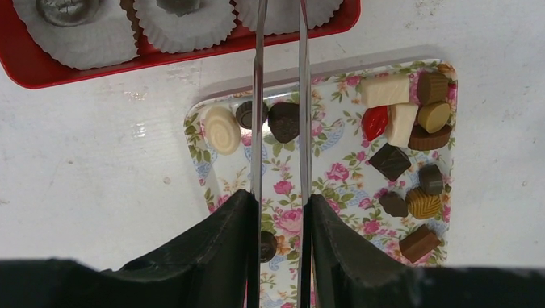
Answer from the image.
The estimated depth of the red box at (29, 72) from the camera is 8 inches.
The estimated depth of the floral tray at (332, 144) from the camera is 12 inches.
Relative to the camera, the spot at pixel (295, 268) sits at a depth of 14 inches.
